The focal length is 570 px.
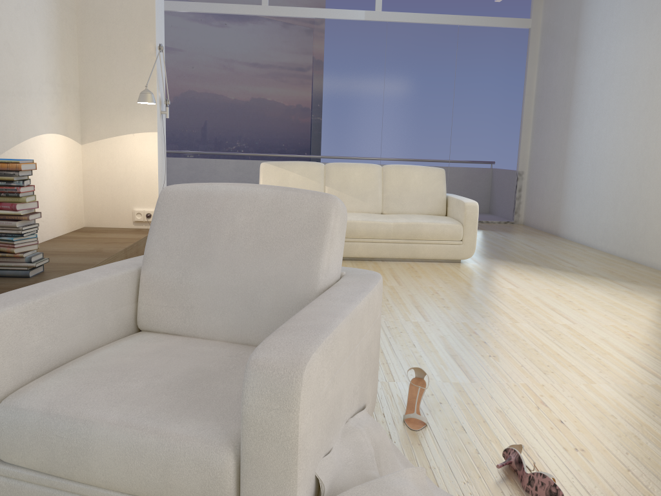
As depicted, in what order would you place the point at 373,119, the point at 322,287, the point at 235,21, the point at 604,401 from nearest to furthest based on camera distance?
1. the point at 322,287
2. the point at 604,401
3. the point at 373,119
4. the point at 235,21

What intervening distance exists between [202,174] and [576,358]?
288 inches

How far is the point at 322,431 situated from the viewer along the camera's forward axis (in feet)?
4.15

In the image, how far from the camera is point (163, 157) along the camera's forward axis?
224 inches

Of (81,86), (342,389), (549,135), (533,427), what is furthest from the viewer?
(549,135)

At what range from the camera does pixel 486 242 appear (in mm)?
6532

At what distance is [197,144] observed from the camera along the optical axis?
12799mm

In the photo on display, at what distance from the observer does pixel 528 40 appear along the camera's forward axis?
801 centimetres

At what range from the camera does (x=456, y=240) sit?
17.0 feet

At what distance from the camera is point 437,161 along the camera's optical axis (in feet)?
27.0

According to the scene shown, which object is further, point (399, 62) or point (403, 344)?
point (399, 62)

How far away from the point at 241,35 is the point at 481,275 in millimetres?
10400

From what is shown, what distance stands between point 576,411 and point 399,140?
20.6 ft

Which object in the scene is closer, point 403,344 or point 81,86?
point 403,344

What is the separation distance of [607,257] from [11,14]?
18.5ft

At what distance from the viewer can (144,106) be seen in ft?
17.7

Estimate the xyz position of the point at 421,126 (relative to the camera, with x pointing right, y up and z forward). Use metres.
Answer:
(1.29, 1.73, 8.13)

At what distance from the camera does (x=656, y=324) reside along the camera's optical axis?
348 cm

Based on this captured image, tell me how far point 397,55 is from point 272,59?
6.63m

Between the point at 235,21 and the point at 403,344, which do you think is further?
the point at 235,21

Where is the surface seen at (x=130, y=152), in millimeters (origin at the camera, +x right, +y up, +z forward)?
(-1905, 905, 5441)

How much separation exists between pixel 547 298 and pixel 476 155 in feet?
15.0

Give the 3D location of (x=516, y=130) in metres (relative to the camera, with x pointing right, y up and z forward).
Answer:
(2.66, 1.69, 8.20)
